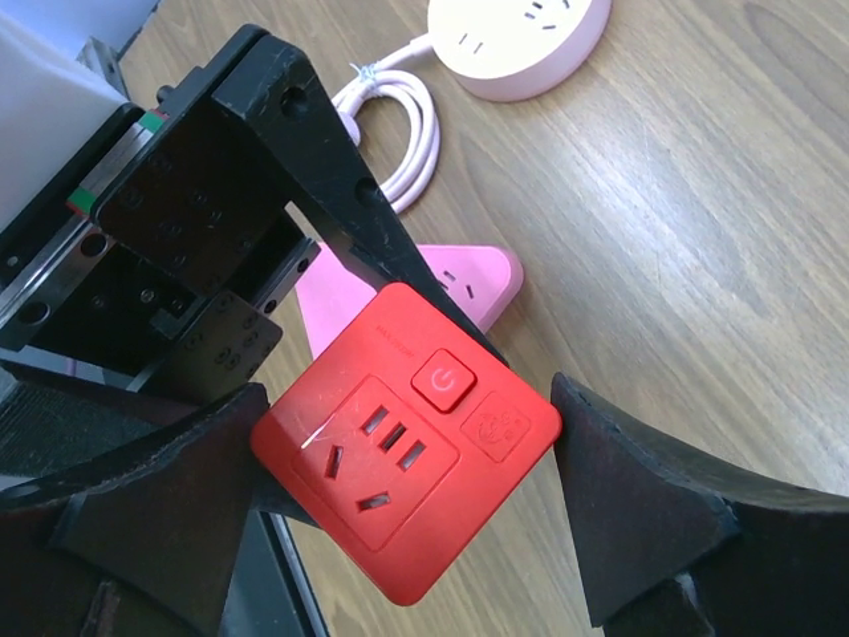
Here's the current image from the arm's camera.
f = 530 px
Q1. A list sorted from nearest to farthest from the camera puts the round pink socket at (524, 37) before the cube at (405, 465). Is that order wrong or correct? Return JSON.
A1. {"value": "wrong"}

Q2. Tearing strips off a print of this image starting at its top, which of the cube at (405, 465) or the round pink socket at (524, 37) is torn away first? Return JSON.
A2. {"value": "the round pink socket"}

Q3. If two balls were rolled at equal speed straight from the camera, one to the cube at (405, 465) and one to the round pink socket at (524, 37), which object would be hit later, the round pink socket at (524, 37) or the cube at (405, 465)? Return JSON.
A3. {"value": "the round pink socket"}

